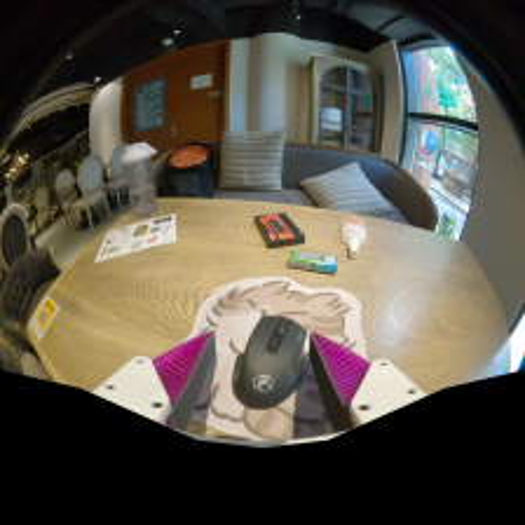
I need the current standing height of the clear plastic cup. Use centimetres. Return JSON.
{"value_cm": 20.3}
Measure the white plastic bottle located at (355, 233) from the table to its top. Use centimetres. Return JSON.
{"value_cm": 2.2}
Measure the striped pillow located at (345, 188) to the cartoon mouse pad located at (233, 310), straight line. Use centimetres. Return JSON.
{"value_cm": 110.9}
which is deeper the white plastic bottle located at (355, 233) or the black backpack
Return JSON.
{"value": "black backpack"}
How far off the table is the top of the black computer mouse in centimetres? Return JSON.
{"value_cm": 3.9}
